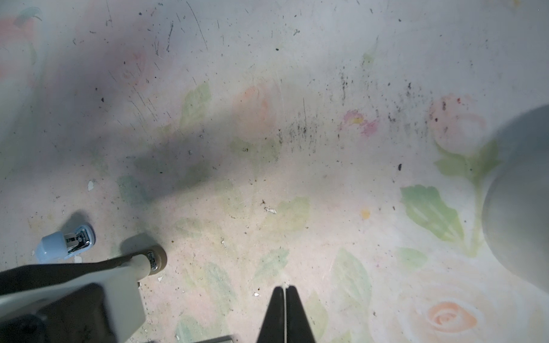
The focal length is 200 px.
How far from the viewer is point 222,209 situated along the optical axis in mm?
202

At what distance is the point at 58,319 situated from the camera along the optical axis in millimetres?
70

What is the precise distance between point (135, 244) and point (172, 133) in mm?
128

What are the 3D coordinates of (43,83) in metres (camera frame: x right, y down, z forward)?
(-0.291, -0.103, 0.273)

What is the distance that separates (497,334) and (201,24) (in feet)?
1.137

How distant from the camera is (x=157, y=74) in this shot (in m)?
0.222

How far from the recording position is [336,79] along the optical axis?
170mm

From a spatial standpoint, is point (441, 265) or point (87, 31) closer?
point (441, 265)

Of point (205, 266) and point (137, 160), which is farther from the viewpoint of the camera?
point (137, 160)

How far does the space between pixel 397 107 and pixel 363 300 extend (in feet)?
0.494

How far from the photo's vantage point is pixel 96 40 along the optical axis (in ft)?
0.809

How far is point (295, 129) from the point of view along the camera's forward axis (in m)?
0.181

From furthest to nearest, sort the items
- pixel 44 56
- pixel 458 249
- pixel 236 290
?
1. pixel 44 56
2. pixel 236 290
3. pixel 458 249

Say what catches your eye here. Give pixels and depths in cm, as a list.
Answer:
- small blue stapler [62,244]: 22.5 cm

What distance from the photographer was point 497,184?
139 millimetres

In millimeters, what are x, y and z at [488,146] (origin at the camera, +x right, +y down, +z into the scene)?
(153, -17, 140)

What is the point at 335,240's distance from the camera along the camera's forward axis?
0.561 feet

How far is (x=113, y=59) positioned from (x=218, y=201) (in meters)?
0.195
